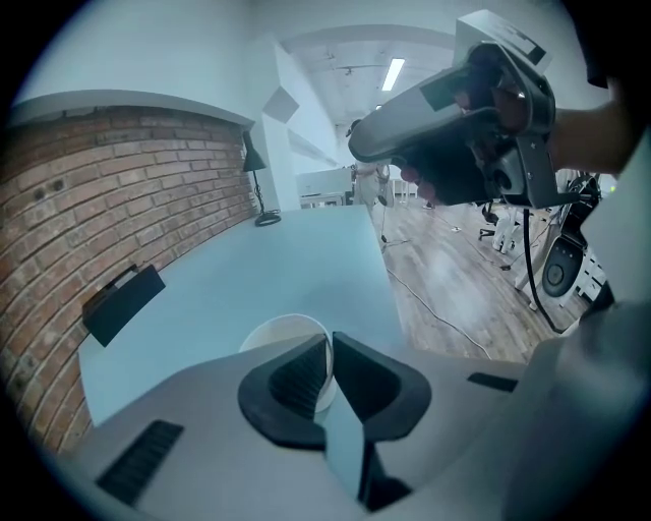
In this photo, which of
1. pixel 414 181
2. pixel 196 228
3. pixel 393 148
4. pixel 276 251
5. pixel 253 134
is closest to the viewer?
pixel 393 148

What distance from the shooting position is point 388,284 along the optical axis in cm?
27.9

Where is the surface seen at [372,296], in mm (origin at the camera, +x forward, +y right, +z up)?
(256, 78, -68)

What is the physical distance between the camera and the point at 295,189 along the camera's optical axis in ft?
4.43

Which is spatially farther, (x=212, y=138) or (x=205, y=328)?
(x=212, y=138)

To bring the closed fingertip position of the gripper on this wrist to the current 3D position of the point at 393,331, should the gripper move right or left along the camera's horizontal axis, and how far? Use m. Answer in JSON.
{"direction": "right", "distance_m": 0.082}

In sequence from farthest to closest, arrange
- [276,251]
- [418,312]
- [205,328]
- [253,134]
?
[418,312] > [253,134] > [276,251] > [205,328]

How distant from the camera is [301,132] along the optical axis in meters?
1.56

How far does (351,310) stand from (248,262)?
0.33 meters

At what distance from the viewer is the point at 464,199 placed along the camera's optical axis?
106 mm

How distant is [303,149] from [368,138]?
2.56 meters

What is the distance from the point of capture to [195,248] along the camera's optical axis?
1.942 ft

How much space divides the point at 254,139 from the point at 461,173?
1.23 metres

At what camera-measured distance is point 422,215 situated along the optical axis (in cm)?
316.0

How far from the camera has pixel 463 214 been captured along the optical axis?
3.06 m

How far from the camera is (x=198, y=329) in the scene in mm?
211

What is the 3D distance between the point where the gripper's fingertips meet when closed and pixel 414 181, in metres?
0.14

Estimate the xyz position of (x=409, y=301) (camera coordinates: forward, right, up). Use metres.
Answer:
(1.186, 0.690, -0.374)

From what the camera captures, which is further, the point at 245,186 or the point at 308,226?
the point at 245,186

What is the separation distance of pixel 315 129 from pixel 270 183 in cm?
200.0

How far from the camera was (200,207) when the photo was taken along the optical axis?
0.63 meters

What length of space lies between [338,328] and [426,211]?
4.27 m

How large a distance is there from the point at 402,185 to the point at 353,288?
16.442ft

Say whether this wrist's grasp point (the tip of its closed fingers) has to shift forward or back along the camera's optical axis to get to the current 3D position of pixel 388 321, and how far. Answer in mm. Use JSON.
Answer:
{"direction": "forward", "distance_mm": 98}

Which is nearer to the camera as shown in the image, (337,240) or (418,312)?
(337,240)

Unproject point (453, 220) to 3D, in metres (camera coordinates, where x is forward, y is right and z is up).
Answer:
(2.764, 2.734, 0.814)

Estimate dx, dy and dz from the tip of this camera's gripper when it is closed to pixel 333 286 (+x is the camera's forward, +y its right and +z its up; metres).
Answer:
(0.184, 0.002, -0.003)
